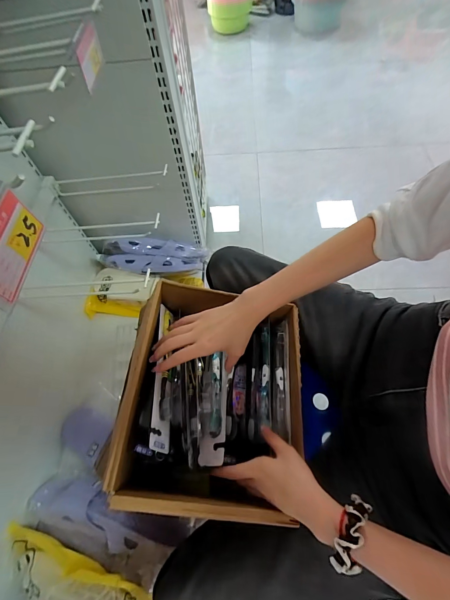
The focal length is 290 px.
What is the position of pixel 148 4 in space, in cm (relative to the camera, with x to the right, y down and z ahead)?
(-12.2, -47.2, 46.9)

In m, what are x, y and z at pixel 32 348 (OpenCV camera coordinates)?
(-0.490, 0.124, 0.746)

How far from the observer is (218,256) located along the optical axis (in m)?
0.647

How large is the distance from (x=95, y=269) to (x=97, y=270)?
2.7 centimetres

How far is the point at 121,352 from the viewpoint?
86.1 cm

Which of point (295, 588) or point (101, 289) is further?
point (101, 289)

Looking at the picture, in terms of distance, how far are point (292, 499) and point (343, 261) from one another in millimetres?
281

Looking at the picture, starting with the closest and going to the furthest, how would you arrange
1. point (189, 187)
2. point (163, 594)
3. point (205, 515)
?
1. point (205, 515)
2. point (163, 594)
3. point (189, 187)

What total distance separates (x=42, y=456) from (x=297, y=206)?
4.217ft

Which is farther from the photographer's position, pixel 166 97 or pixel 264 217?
pixel 264 217

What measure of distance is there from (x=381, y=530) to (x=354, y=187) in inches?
57.03

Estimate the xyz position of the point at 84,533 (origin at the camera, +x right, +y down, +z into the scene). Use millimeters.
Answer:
(-293, 487, 614)

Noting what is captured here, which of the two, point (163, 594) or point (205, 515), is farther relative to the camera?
point (163, 594)

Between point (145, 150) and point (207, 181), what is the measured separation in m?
0.707

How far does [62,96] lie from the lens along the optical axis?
590 millimetres

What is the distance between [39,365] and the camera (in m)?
0.752

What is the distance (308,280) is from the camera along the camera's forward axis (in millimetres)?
372

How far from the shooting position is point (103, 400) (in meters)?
0.781

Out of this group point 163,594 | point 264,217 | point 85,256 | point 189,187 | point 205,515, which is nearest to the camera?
point 205,515

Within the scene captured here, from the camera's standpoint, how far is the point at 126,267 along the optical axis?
92.5 cm

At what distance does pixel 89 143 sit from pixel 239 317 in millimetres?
600

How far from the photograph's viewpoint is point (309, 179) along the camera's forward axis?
1.411m

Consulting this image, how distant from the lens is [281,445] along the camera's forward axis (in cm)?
38.2
